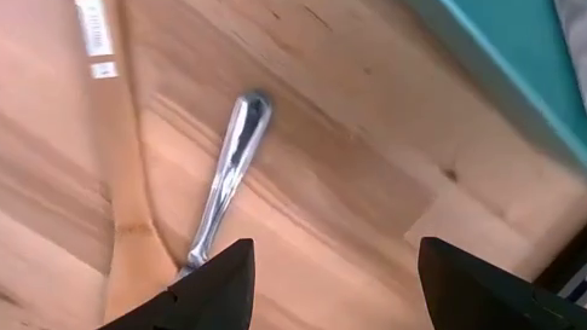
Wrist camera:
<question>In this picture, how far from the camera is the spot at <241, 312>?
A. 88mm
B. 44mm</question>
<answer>A. 88mm</answer>
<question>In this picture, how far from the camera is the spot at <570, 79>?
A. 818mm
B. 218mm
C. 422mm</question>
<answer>B. 218mm</answer>
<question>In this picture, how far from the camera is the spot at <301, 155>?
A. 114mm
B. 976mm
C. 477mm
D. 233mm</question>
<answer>D. 233mm</answer>
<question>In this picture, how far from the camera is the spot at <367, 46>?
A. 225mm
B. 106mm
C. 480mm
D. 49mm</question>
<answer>A. 225mm</answer>
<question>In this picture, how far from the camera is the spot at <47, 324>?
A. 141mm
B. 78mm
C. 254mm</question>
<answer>C. 254mm</answer>
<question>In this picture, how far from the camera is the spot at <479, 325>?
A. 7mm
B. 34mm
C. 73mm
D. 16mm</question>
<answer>C. 73mm</answer>
